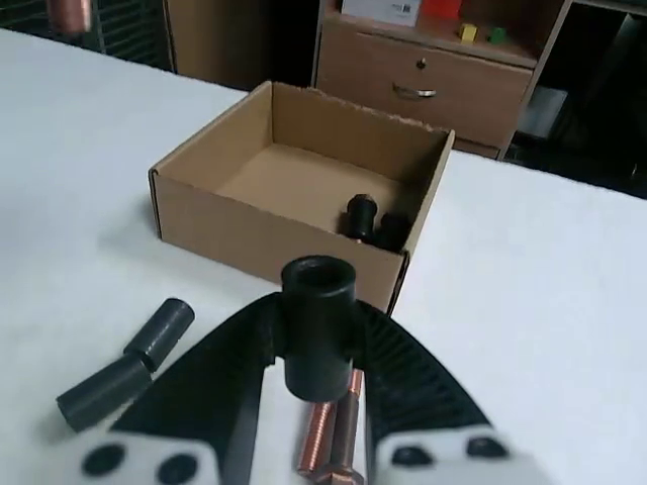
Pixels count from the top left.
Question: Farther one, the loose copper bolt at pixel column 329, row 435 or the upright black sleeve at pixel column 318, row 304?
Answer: The loose copper bolt.

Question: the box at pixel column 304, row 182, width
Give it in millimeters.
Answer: 154 millimeters.

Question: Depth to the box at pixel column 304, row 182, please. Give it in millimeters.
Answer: 357 millimeters.

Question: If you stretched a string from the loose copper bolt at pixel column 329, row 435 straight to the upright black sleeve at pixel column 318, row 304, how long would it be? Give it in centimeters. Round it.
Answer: 11 centimeters.

